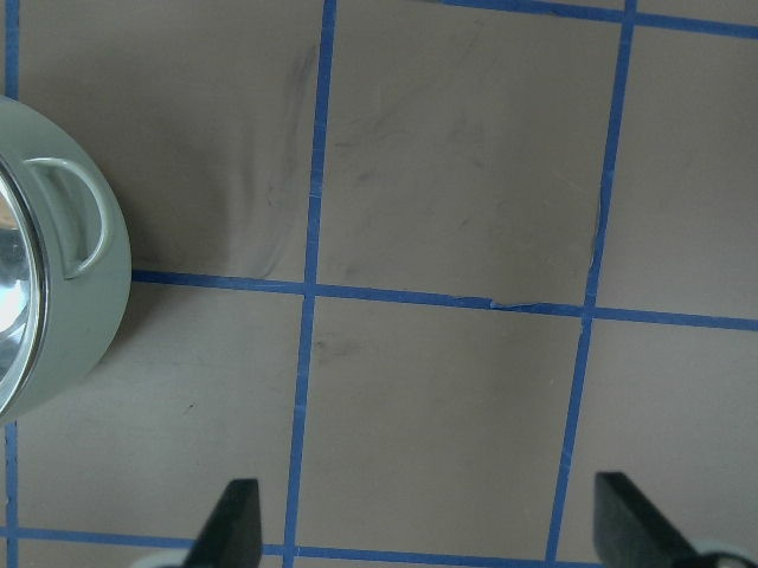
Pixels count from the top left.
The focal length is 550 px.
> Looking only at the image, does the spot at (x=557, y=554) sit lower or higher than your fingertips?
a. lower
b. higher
a
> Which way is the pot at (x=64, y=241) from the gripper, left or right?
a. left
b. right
a
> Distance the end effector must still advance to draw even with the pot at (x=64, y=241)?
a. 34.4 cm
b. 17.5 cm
b
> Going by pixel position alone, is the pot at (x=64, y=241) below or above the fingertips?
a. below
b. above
b
